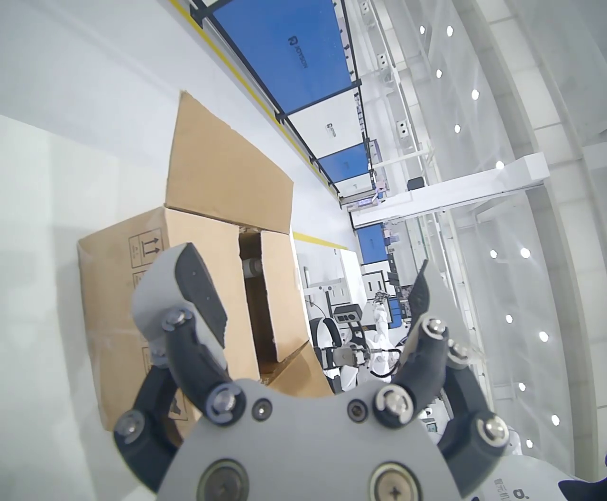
the spot at x=296, y=229 camera range (metres) = 2.91
the spot at x=335, y=148 camera range (metres) = 3.94
the spot at x=201, y=274 camera range (metres) = 0.10
the spot at x=151, y=428 camera range (metres) = 0.06
the spot at x=315, y=207 camera range (metres) = 3.90
the spot at x=442, y=236 camera range (metres) = 6.39
the spot at x=331, y=87 distance to camera (metres) = 2.61
Distance (the spot at x=335, y=148, the spot at x=442, y=236) (metres) = 4.35
